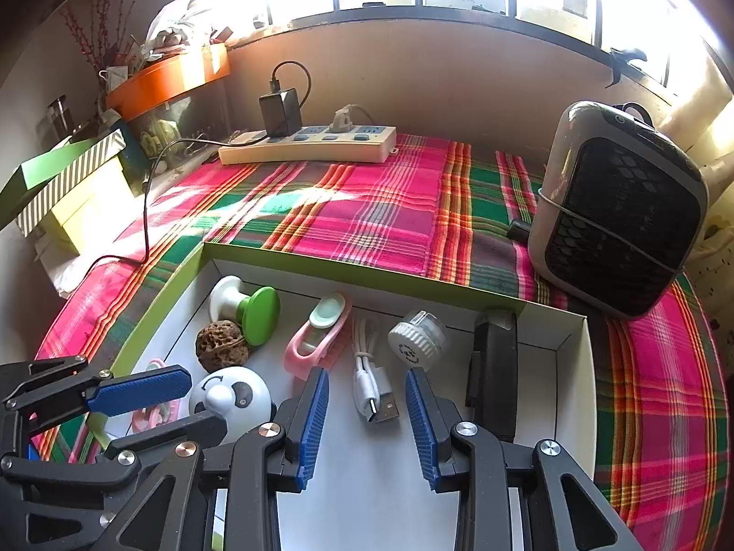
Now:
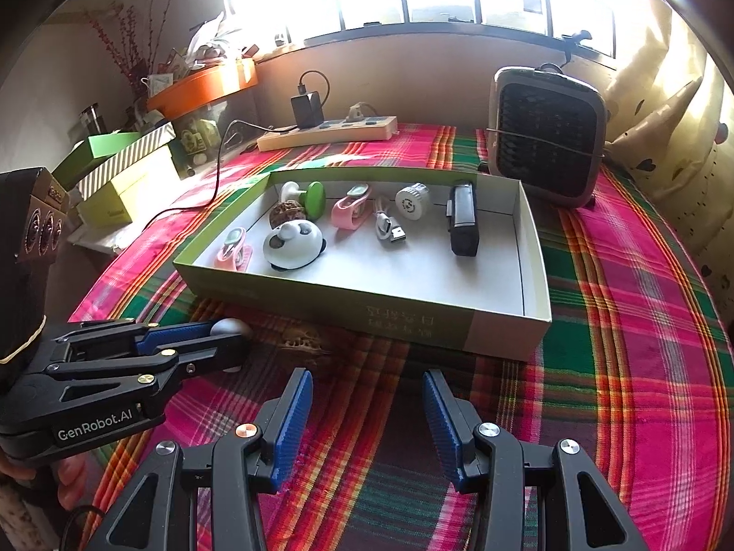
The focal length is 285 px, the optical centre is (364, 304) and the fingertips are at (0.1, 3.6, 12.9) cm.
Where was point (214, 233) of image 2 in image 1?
[132, 357]
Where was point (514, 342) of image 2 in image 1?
out of view
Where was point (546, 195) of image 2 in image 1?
[600, 306]
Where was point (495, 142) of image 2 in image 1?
[550, 218]
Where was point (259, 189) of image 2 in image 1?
[189, 272]
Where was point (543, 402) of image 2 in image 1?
out of view
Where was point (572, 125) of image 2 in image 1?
[666, 226]
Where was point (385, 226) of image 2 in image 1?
[368, 408]
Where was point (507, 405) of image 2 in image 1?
out of view
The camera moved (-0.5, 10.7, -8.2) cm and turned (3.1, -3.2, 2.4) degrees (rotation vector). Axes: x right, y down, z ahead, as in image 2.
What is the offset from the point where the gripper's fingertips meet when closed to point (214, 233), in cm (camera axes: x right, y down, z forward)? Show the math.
Same point in image 1: (132, 357)
Lens distortion: too large to triangulate
Depth ≈ 20.9 cm
Right of the camera ≈ -12.5 cm
Down from the camera ≈ -5.9 cm
Offset = (right, down, depth) - fingertips = (-12.5, -5.9, 20.9) - (0.1, 3.6, 12.9) = (-12.6, -9.5, 8.0) cm
Between the fingers? no
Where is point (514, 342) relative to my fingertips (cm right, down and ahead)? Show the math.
Same point in image 1: out of view, so can't triangulate
Depth ≈ 12.2 cm
Right of the camera ≈ 7.2 cm
Down from the camera ≈ 1.8 cm
Offset = (right, down, depth) - fingertips = (7.2, 1.8, 12.2) - (0.1, 3.6, 12.9) = (7.1, -1.8, -0.7) cm
Between the fingers? no
